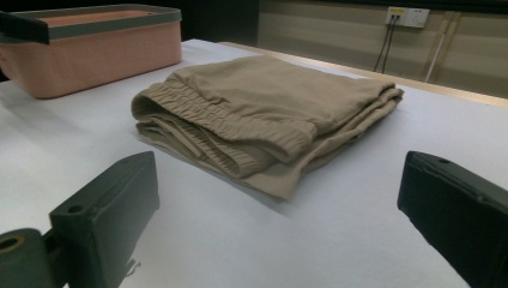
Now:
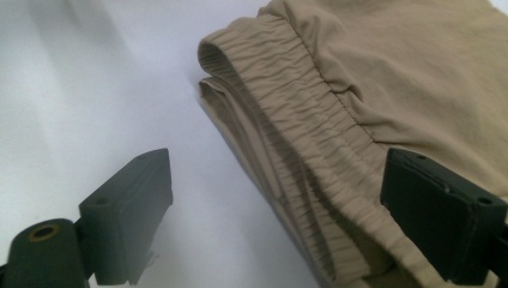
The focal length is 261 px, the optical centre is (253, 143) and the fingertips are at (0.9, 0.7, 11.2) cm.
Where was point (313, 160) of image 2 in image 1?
[209, 126]
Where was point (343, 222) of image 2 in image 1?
[235, 146]
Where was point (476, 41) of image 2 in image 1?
[287, 75]
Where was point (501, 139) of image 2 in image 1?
[310, 103]
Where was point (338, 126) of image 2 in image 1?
[221, 115]
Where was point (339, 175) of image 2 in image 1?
[227, 130]
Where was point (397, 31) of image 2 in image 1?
[242, 79]
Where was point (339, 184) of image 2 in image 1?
[228, 132]
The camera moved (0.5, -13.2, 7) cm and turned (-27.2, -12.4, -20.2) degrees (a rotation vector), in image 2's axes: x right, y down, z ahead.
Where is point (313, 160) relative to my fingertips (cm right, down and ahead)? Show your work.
Match in image 1: (209, 126)
Lens distortion: small
With the camera's turn undone = (209, 126) rotated by (27.2, 12.4, 20.2) degrees = (298, -17)
Shift in y = -17 - 160 = -177 px
Pixels from centre = -17 - 143 = -160 px
Depth = (focal length * move down - pixels from centre * move ahead) / shift = (261 * (-13.2) - (-160) * 7) / (-177) = (-3445.2 - (-1120)) / (-177) = -2325.2 / (-177) = 13.1 cm
Right of the camera = (x - centre x) * depth / focal length = (313 - 253) * 13.1 / 261 = 3.0 cm
Down from the camera = (y - centre y) * depth / focal length = (160 - 143) * 13.1 / 261 = 0.9 cm
From the fingertips = (right, down, depth) - fingertips = (3.0, 0.9, 13.1) - (0.9, 0.7, 11.2) = (2.1, 0.2, 1.9) cm
Would closing now pinch that exact spot? no
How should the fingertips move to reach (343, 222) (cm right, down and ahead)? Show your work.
Match in image 1: (235, 146)
Lens distortion: small
With the camera's turn undone = (235, 146) rotated by (27.2, 12.4, 20.2) degrees = (317, 18)
Shift in y = 18 - 222 = -204 px
Pixels from centre = 18 - 143 = -125 px
Depth = (focal length * move down - pixels from centre * move ahead) / shift = (261 * (-13.2) - (-125) * 7) / (-204) = (-3445.2 - (-875)) / (-204) = -2570.2 / (-204) = 12.6 cm
Right of the camera = (x - centre x) * depth / focal length = (343 - 253) * 12.6 / 261 = 4.3 cm
Down from the camera = (y - centre y) * depth / focal length = (222 - 143) * 12.6 / 261 = 3.8 cm
From the fingertips = (right, down, depth) - fingertips = (4.3, 3.8, 12.6) - (0.9, 0.7, 11.2) = (3.4, 3.1, 1.4) cm
Would closing now pinch that exact spot? no
